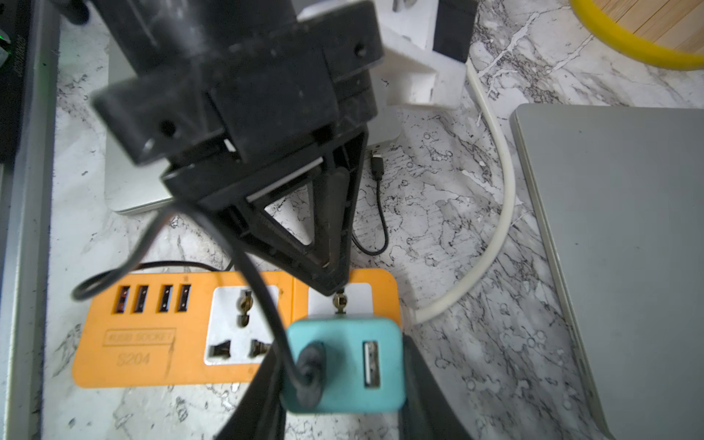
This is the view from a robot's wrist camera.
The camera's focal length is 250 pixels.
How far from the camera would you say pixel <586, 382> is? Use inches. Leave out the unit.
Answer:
5.7
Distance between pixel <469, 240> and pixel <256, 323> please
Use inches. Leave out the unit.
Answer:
5.9
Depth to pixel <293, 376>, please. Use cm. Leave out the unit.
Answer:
6.9
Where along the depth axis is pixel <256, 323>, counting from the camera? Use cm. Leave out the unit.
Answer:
12.7
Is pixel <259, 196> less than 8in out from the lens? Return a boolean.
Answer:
true
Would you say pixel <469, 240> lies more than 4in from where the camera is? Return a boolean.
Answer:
true
